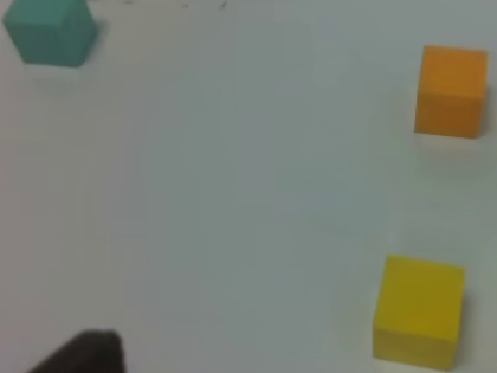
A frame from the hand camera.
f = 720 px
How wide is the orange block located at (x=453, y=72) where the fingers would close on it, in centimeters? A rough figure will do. 4 centimeters
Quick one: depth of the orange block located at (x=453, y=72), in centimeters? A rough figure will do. 45 centimeters
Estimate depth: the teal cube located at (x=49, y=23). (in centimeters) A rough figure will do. 48 centimeters
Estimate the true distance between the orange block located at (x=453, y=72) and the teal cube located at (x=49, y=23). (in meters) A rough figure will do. 0.27 meters
